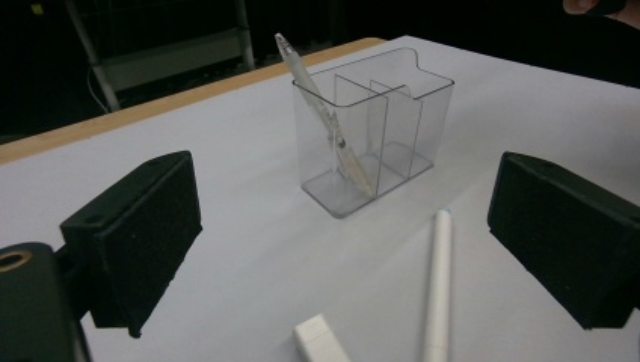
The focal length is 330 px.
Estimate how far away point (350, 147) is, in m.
0.237
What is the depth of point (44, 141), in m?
0.428
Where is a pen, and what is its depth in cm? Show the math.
Pixel: (352, 169)
Edge pixels: (281, 34), (365, 193)
Span in the image = sqrt((365 - 281)^2 + (193 - 34)^2) = 180 px
True span: about 13.8 cm
Distance = focal length * true span / span in the image = 330 * 13.8 / 180 = 25.3 cm
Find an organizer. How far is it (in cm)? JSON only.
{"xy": [385, 98], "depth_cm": 22.9}
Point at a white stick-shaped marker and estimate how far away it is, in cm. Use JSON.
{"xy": [436, 331], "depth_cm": 18.8}
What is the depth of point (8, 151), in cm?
41.0
